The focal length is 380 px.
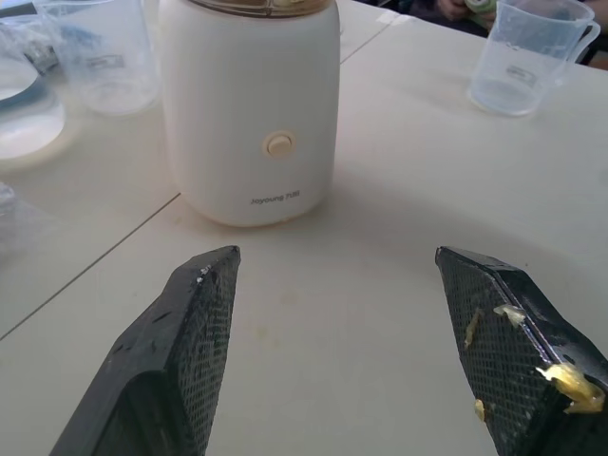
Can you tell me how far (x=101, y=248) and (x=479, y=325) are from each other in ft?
0.900

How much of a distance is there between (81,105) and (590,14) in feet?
1.791

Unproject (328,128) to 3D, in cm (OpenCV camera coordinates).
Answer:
(1.9, -7.0, 26.3)

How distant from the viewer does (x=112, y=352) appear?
61 millimetres

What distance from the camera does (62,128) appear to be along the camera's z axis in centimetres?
36.7

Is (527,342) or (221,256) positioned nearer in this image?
(527,342)

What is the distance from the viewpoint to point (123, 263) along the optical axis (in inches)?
10.66

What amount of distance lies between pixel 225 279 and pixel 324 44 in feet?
0.627

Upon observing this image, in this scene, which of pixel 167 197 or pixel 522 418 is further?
pixel 167 197

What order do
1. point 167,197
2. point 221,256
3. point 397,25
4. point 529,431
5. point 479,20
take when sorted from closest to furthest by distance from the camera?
1. point 529,431
2. point 221,256
3. point 167,197
4. point 397,25
5. point 479,20

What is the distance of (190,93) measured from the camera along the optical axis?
230mm

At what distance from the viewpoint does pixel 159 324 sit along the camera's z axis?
0.208 ft

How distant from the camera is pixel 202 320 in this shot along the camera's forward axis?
7.0cm

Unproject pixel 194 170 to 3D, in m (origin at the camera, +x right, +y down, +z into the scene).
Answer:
(-0.075, -0.041, 0.264)

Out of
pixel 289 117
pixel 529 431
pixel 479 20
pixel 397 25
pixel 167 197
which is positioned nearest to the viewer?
pixel 529 431

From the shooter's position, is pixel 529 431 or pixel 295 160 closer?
pixel 529 431

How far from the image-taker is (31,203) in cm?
30.1

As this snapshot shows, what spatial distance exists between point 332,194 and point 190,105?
5.64 inches

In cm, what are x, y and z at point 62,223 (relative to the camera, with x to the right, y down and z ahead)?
(-18.6, -0.4, 29.0)

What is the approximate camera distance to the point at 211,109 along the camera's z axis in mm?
231

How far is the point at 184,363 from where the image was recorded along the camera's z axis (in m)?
0.061
